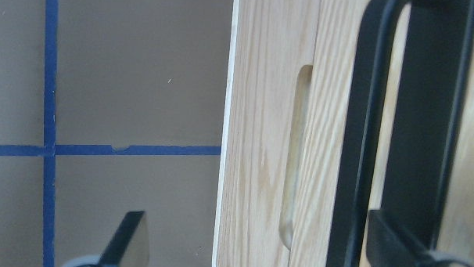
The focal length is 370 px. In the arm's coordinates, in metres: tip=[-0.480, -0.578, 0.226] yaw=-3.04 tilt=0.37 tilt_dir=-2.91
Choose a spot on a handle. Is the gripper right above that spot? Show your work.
Handle: pixel (297, 133)
Where the gripper would land: (166, 138)
Gap right in the image ≈ 0.062 m
Gap up in the image ≈ 0.024 m
Image right, in the arm's axes = (cos(yaw), sin(yaw)) = (cos(-3.04), sin(-3.04)) = (-0.995, -0.101)
Image up, in the arm's axes = (-sin(yaw), cos(yaw)) = (0.101, -0.995)
Move = gap right * image right + gap up * image up = 0.062 * (-0.995, -0.101) + 0.024 * (0.101, -0.995) = (-0.059, -0.030) m
Goal = tip + move = (-0.480, -0.578) + (-0.059, -0.030) = (-0.539, -0.608) m
Distance to move = sqrt((-0.059)^2 + (-0.030)^2) = 0.066 m
Lined up (within 0.02 m)? 0.066 >= 0.02, so no
